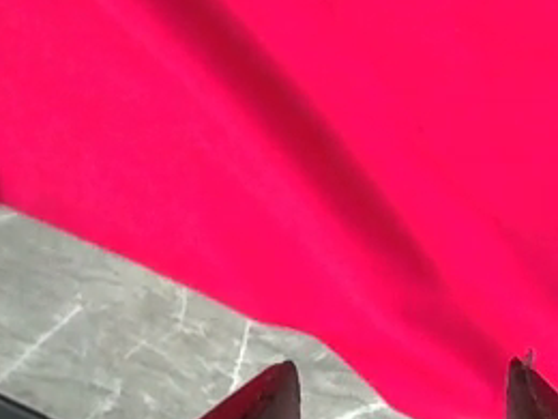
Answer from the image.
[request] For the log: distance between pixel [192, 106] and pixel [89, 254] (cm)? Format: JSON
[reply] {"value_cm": 8.0}
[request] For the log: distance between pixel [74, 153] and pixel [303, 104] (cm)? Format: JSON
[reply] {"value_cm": 8.0}
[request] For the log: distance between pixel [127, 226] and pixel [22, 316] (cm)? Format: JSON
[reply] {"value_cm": 8.1}
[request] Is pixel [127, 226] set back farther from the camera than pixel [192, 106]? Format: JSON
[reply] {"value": true}
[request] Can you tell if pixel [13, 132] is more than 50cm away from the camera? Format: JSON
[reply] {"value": false}
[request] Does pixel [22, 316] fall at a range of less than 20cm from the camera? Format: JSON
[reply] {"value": false}
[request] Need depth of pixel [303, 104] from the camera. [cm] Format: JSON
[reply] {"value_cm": 21.2}
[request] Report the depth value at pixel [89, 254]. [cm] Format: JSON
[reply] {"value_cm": 28.7}
